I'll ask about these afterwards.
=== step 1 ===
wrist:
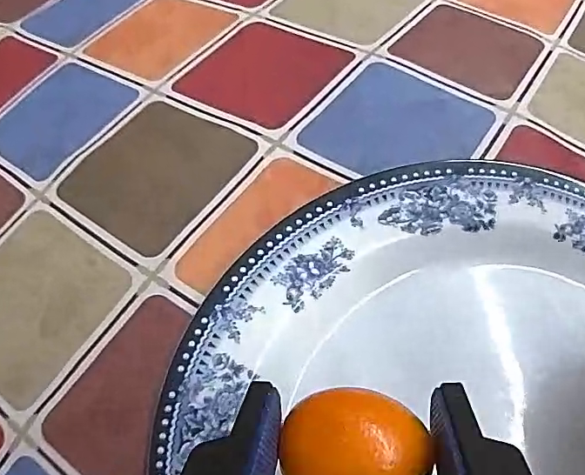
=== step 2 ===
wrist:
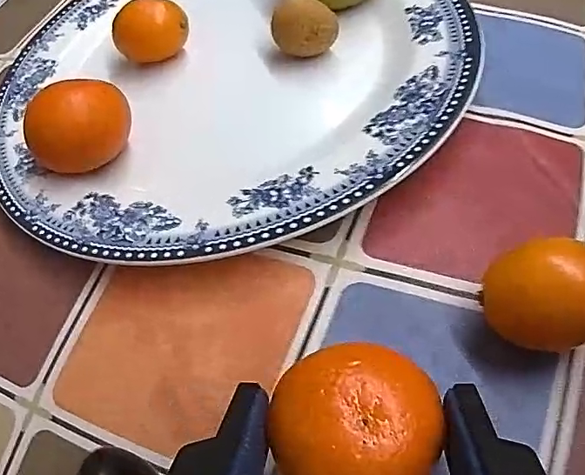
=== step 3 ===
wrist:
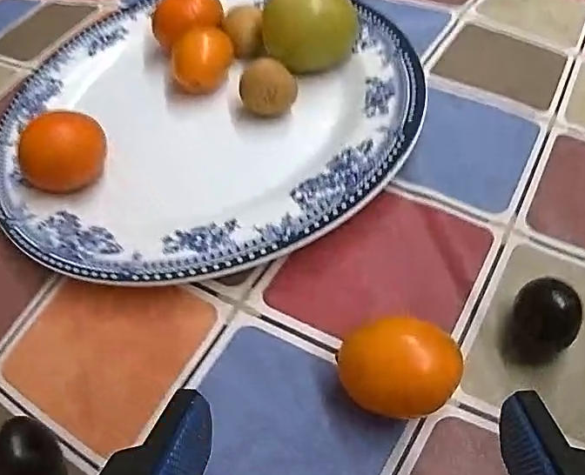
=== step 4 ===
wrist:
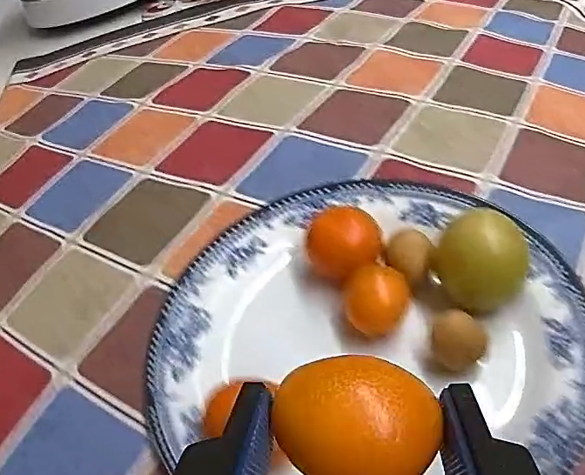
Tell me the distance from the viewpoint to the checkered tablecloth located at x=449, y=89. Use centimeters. Around 40.8 cm.
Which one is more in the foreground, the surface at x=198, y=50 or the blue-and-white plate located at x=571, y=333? The blue-and-white plate located at x=571, y=333.
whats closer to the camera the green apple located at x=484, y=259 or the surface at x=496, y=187 The green apple located at x=484, y=259.
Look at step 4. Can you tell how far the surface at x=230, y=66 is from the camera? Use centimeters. Around 48.0 cm.
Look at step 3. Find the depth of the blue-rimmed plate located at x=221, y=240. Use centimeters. Around 19.5 cm.
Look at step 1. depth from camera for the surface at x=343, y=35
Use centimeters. Around 26.6 cm.
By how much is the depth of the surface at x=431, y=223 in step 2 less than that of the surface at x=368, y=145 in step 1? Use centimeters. 5.5 cm.
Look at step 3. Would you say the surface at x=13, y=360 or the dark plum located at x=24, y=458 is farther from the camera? The surface at x=13, y=360.
